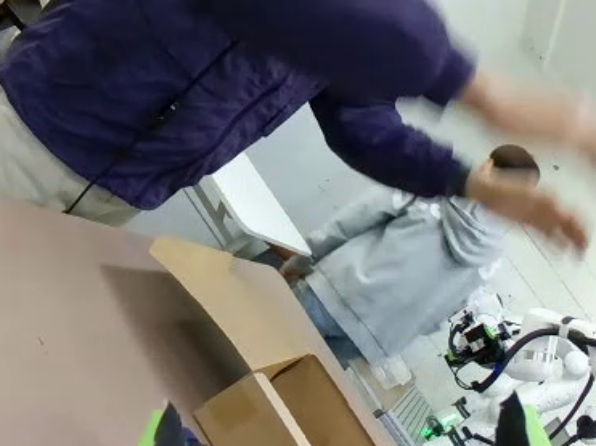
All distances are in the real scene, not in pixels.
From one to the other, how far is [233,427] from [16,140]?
17.15 inches

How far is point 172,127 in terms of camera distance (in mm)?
715

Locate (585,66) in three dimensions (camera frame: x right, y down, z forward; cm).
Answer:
(165.8, -91.6, 301.6)

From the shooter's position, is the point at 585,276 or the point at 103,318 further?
the point at 585,276

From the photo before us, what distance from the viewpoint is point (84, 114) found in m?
0.666

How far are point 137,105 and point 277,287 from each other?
0.631 metres

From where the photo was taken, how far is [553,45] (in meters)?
3.195

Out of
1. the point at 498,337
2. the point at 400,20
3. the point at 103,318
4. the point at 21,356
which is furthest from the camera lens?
the point at 498,337

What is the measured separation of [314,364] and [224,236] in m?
0.829

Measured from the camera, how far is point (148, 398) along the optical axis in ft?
1.795

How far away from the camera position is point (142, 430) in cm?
49.8

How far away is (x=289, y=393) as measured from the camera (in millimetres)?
805

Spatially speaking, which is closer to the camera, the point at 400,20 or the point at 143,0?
the point at 400,20

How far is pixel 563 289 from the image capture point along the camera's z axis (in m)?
3.265

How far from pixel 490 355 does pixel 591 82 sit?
251.7cm

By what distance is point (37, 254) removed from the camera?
53.9cm

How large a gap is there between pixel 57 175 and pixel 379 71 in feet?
1.449

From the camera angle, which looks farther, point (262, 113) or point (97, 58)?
point (262, 113)

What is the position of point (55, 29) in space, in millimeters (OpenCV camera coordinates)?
(-287, -231, 626)

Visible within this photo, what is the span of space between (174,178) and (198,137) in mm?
85

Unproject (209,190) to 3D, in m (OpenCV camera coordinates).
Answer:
(-0.233, -0.087, 1.527)

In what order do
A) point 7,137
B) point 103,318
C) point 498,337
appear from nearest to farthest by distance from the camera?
point 103,318
point 7,137
point 498,337

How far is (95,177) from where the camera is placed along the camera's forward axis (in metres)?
0.726
